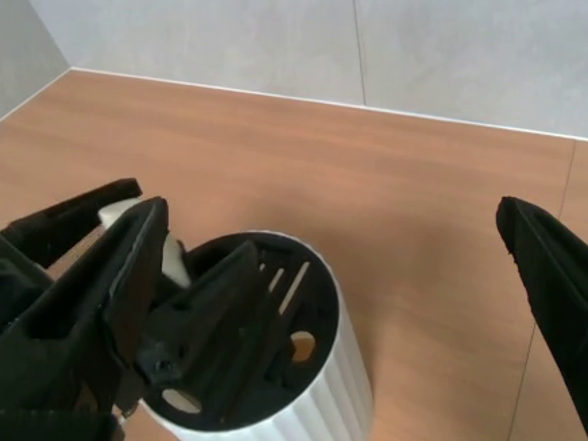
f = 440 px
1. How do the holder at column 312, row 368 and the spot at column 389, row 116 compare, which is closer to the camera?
It looks like the holder at column 312, row 368 is nearer.
